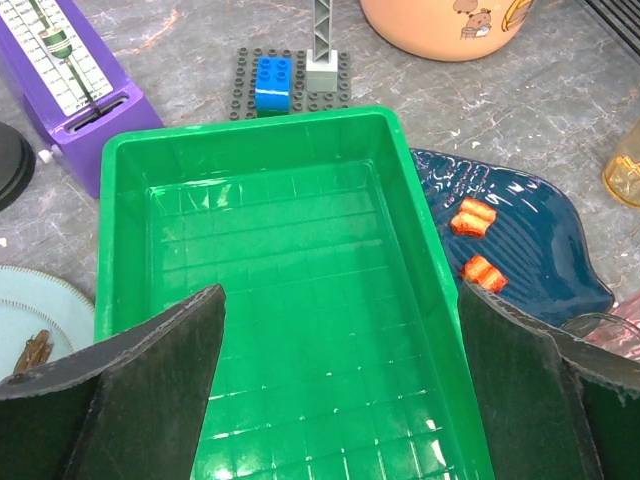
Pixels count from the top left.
the surface at (639, 200) distance from viewpoint	40.3 cm.
greater camera distance (the surface at (473, 134), the surface at (406, 371))	The surface at (473, 134).
the surface at (250, 268) depth value	37.3 cm.
the surface at (71, 188) observed depth	41.0 cm.
measured distance the surface at (273, 83) to the surface at (71, 188)	21.1 cm.
distance camera to the surface at (550, 112)	47.0 cm.
the surface at (273, 83) depth	41.3 cm.
